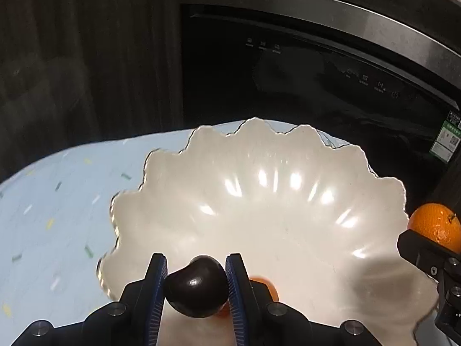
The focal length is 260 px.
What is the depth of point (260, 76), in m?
0.439
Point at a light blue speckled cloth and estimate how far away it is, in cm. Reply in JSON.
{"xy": [39, 229], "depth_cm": 25.8}
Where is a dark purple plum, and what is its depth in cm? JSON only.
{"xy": [195, 292], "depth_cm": 10.1}
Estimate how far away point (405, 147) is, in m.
0.317
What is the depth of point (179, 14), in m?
0.452
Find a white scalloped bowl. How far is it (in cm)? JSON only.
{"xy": [283, 203], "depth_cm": 26.9}
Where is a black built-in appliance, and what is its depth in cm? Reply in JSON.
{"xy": [325, 69], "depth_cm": 34.8}
